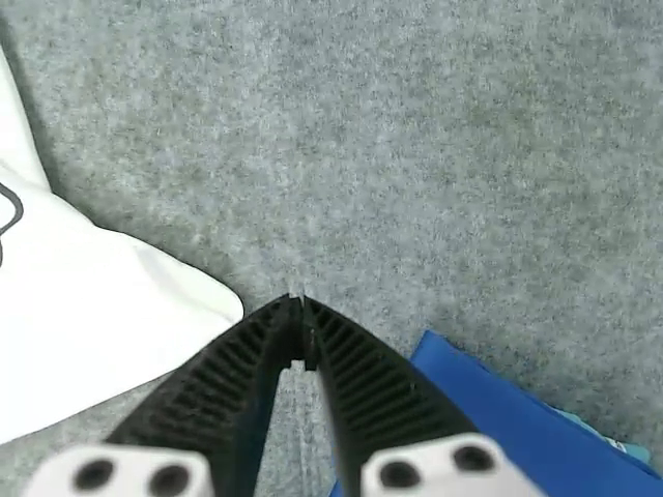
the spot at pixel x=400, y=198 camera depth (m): 0.239
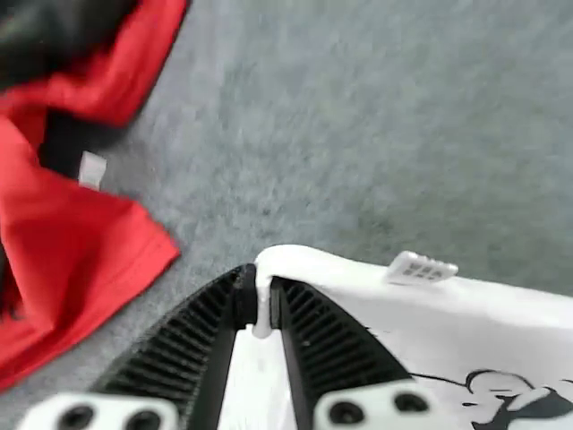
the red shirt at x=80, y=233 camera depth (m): 0.245
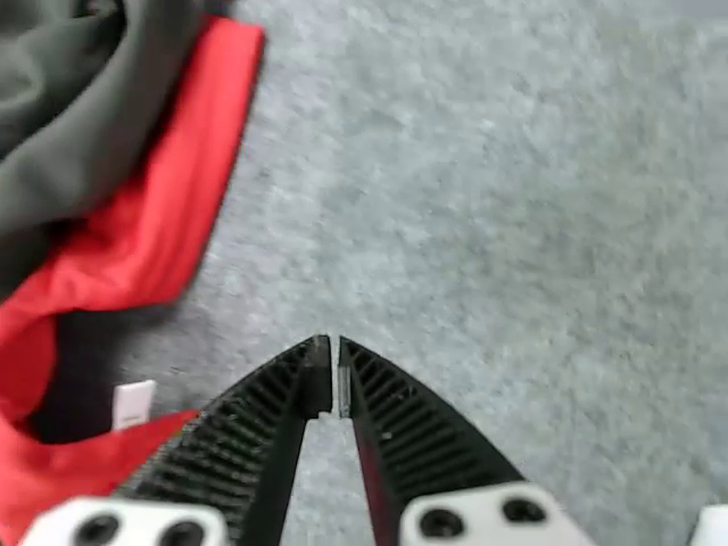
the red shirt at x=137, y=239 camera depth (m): 0.171
